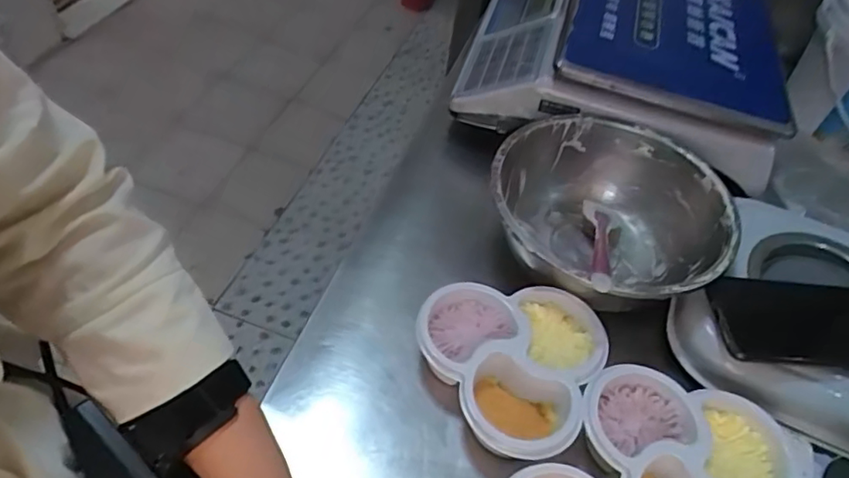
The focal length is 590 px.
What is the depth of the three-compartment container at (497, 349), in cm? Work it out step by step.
Endpoints: (416, 343), (609, 343)
Actual span ≈ 14.7 cm
Span in the image = 609 - 416 = 193 px
Depth = focal length * actual span / span in the image = 590 * 14.7 / 193 = 44.9 cm
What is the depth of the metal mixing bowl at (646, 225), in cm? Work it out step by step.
Endpoints: (499, 213), (738, 213)
Actual span ≈ 21.7 cm
Span in the image = 738 - 499 = 239 px
Depth = focal length * actual span / span in the image = 590 * 21.7 / 239 = 53.6 cm
